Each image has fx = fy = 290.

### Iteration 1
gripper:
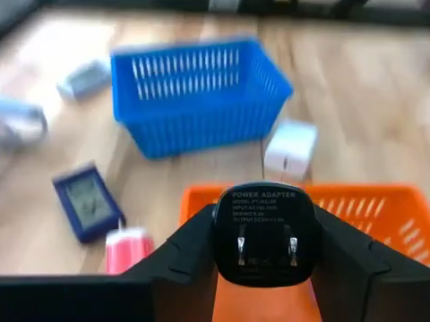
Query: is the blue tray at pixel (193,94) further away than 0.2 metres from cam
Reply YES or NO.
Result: YES.
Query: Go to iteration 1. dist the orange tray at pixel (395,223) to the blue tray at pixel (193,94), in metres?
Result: 0.246 metres.
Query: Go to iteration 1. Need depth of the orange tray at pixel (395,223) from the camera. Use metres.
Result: 0.179 metres.

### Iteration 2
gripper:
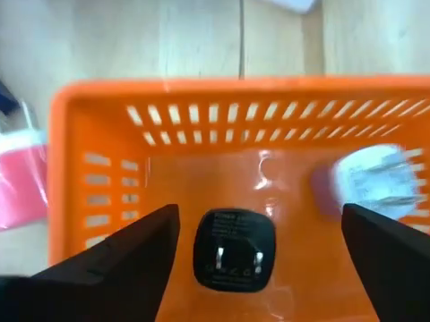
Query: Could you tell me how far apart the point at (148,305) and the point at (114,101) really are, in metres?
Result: 0.060 metres.
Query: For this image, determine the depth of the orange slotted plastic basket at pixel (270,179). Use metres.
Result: 0.139 metres.
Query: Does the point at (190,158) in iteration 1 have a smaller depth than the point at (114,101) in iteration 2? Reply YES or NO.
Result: NO.
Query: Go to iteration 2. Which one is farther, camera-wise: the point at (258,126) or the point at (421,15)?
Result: The point at (421,15).
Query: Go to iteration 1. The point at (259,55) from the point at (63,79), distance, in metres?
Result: 0.224 metres.
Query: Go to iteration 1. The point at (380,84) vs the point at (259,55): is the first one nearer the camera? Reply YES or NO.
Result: NO.
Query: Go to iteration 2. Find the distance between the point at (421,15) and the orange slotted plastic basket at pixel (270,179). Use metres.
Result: 0.130 metres.
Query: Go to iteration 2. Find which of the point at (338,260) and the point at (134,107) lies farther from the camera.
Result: The point at (338,260).
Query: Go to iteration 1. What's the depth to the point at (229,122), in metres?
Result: 0.262 metres.
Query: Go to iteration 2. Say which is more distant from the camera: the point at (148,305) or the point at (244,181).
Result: The point at (244,181).
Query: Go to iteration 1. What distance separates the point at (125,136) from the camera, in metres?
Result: 0.299 metres.
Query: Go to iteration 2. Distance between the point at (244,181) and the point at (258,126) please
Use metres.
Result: 0.033 metres.
